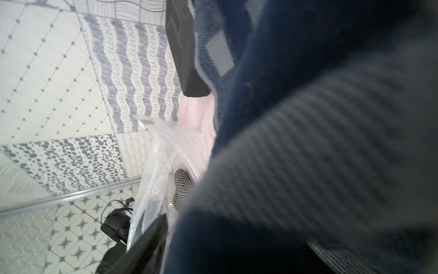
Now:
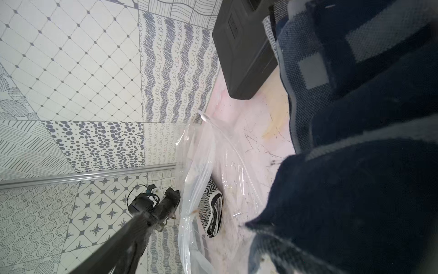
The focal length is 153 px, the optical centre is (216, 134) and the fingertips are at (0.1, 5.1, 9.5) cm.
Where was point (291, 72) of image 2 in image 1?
[202, 58]
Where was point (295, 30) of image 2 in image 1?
[201, 8]
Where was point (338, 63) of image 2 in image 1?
[238, 39]
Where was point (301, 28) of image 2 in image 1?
[207, 4]
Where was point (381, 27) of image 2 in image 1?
out of view
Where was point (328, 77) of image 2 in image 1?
[232, 58]
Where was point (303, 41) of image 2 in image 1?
[209, 18]
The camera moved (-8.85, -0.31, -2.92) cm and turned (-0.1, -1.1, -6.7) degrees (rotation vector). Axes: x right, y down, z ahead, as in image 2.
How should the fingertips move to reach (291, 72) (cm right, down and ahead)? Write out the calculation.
Same point in image 1: (202, 58)
Lens distortion: small
Without the rotation = (202, 58) rotated by (0.1, 1.1, 6.7) degrees = (214, 57)
Shift in x = 214 - 291 = -77 px
Pixels from centre = 214 - 216 = -2 px
Depth = (focal length × move right - pixels from centre × move ahead) / shift = (153 × (-8.85) - (-2) × (-2.92)) / (-77) = (-1354.05 - 5.84) / (-77) = -1359.89 / (-77) = 17.7 cm
Right of the camera ≈ 8.6 cm
Down from the camera ≈ -6.6 cm
From the fingertips = (right, down, depth) - fingertips = (8.6, -6.6, 17.7) - (0.1, 5.1, 9.5) = (8.5, -11.7, 8.2) cm
Between the fingers? no
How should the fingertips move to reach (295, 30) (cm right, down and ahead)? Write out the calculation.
Same point in image 1: (201, 8)
Lens distortion: small
Without the rotation = (201, 8) rotated by (0.1, 1.1, 6.7) degrees = (219, 7)
Shift in x = 219 - 295 = -76 px
Pixels from centre = 219 - 216 = 3 px
Depth = (focal length × move right - pixels from centre × move ahead) / shift = (153 × (-8.85) - 3 × (-2.92)) / (-76) = (-1354.05 - (-8.76)) / (-76) = -1345.29 / (-76) = 17.7 cm
Right of the camera ≈ 9.1 cm
Down from the camera ≈ -11.2 cm
From the fingertips = (right, down, depth) - fingertips = (9.1, -11.2, 17.7) - (0.1, 5.1, 9.5) = (9.0, -16.3, 8.2) cm
Between the fingers? no
